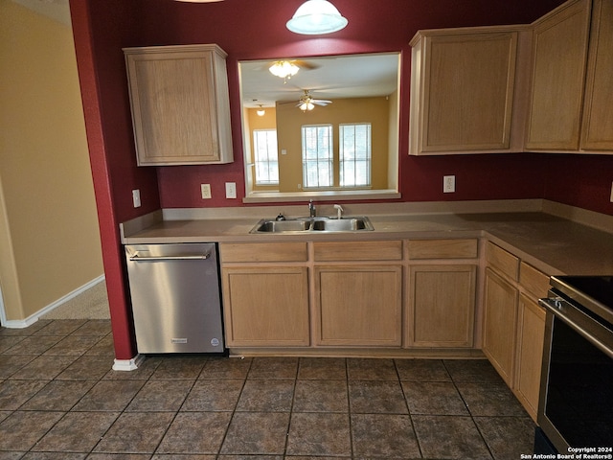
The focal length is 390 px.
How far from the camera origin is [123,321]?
253 cm

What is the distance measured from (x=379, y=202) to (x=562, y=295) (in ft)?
5.32

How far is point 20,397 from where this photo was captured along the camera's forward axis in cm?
226

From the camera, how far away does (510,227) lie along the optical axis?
237cm

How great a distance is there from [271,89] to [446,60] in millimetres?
5032

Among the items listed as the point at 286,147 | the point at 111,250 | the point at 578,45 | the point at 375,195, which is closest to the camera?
the point at 578,45

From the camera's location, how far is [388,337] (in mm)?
2510

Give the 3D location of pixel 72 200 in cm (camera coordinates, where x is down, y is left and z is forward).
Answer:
(-29, 232, 381)

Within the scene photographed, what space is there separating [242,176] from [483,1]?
2089 millimetres

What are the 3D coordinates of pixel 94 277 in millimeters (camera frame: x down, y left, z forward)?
(517, 2315, 4203)

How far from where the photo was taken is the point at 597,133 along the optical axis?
1813mm

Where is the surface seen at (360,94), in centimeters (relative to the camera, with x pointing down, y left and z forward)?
(-283, -113, 804)

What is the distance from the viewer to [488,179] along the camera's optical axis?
2875 mm

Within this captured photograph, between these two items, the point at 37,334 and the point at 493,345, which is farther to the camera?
the point at 37,334

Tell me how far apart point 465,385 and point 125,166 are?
253 centimetres

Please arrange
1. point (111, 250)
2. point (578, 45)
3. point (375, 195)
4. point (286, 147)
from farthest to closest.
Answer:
point (286, 147), point (375, 195), point (111, 250), point (578, 45)

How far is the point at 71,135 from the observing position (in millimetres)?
3797

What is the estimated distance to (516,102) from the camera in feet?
8.00

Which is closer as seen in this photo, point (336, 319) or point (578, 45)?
point (578, 45)

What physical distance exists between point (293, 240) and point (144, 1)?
2.04 meters

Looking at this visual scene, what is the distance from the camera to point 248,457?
1769mm

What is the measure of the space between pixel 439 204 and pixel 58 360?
2.94 m
